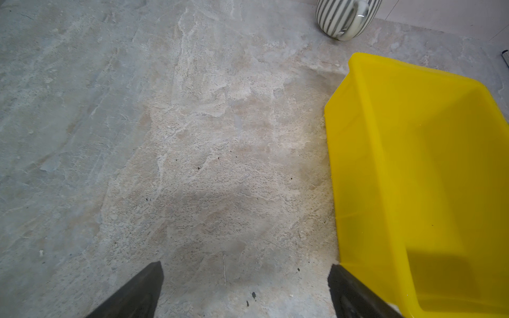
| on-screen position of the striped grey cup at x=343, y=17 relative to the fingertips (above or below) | Above. |
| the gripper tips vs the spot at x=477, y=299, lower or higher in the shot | Higher. |
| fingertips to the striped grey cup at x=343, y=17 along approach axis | 28.1cm. |
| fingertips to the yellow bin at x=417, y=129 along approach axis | 19.7cm. |
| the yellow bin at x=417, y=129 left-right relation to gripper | Right. |
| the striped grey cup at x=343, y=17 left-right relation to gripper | Right. |
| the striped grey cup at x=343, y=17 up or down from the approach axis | Up. |
